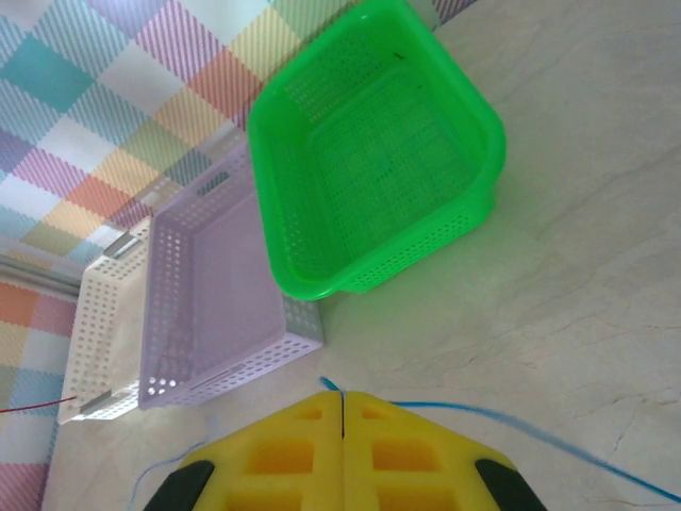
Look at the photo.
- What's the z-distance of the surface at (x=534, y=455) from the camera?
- 33.0 centimeters
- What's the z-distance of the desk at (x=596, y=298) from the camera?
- 34.6 centimeters
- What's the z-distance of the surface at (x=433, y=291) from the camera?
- 43.7 centimeters
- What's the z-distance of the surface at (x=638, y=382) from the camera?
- 30.8 centimeters
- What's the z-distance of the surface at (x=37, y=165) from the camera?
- 70.3 centimeters
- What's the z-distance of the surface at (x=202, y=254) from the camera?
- 71.4 centimeters
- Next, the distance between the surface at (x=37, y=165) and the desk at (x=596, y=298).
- 82.8 centimeters
